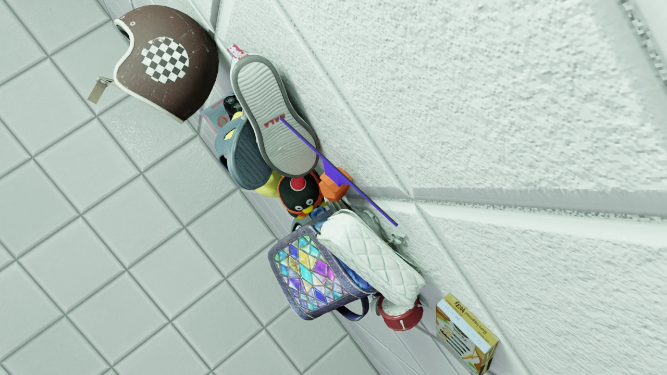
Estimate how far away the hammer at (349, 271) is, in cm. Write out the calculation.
Edges: (293, 221), (373, 288)
Real size across the line of sight ≈ 23.4 cm
Size in the image = √((373 - 293)² + (288 - 221)²) = 104 px
Focal length ≈ 480 px
Depth = focal length × real size / size in the image = 480 × 23.4 / 104 = 108.0 cm
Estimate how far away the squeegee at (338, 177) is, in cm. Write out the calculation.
Edges: (279, 117), (397, 226)
Real size across the line of sight ≈ 27.5 cm
Size in the image = √((397 - 279)² + (226 - 117)²) = 161 px
Depth = focal length × real size / size in the image = 480 × 27.5 / 161 = 82.0 cm
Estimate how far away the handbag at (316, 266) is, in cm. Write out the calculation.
Edges: (301, 225), (353, 321)
Real size across the line of sight ≈ 22.1 cm
Size in the image = √((353 - 301)² + (321 - 225)²) = 109 px
Depth = focal length × real size / size in the image = 480 × 22.1 / 109 = 97.3 cm
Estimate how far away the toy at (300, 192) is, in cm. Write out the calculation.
Edges: (295, 177), (303, 218)
Real size across the line of sight ≈ 8.5 cm
Size in the image = √((303 - 295)² + (218 - 177)²) = 42 px
Depth = focal length × real size / size in the image = 480 × 8.5 / 42 = 97.1 cm
